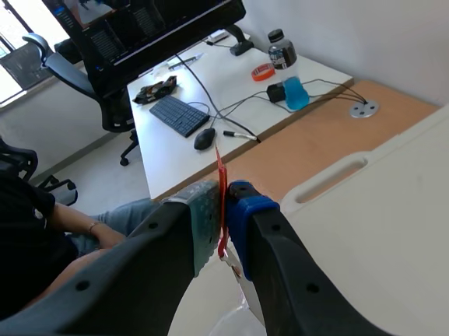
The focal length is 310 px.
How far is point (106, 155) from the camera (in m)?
2.963
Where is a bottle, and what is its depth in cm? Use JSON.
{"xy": [282, 52], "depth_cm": 78.8}
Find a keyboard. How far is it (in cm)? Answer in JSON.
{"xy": [184, 118], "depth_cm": 112.2}
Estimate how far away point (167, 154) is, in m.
1.014
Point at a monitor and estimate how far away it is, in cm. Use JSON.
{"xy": [121, 36], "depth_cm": 108.7}
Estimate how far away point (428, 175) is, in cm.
32.7
